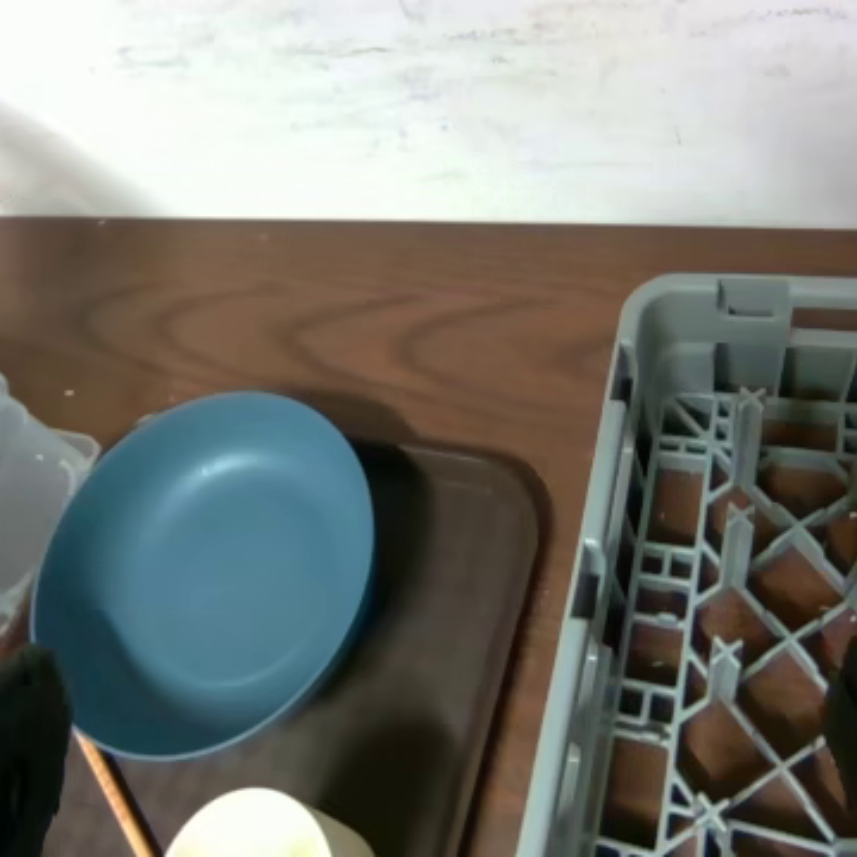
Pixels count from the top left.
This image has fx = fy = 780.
the round dark blue dish at pixel 201,584 lateral displacement - 5.5 in to the left.
axial distance tip to the round dark blue dish at pixel 201,584 - 11.9 in.
